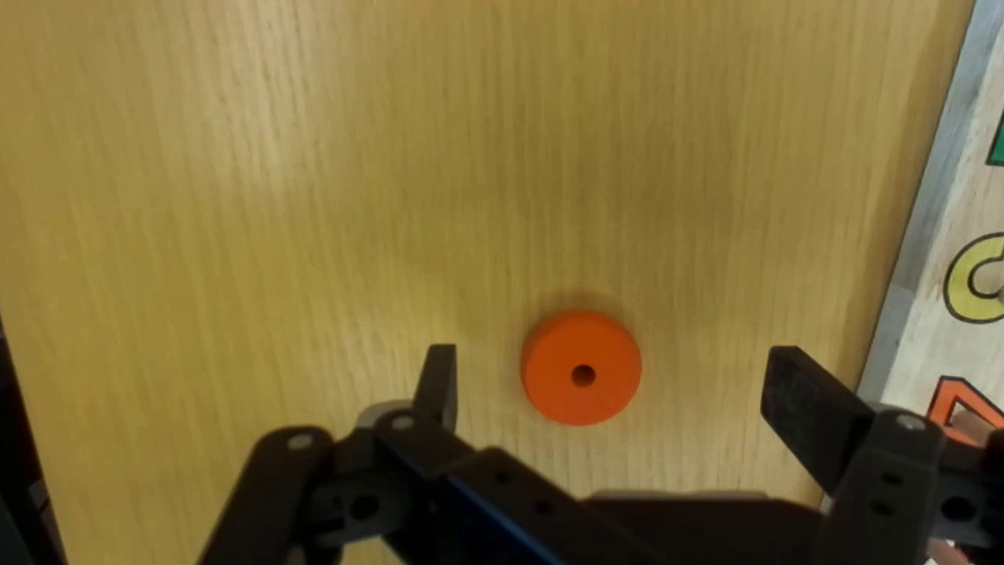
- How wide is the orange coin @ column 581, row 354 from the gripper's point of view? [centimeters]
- Something like 3.6 centimeters.
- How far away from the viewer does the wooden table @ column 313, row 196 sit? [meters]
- 0.169 meters, roughly.
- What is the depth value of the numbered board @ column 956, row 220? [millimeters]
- Looks like 161 millimeters.
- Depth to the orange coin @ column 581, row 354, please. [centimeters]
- The camera is 17.3 centimeters from the orange coin @ column 581, row 354.
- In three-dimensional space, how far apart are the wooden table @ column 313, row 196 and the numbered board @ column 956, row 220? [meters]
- Straight line: 0.182 meters.
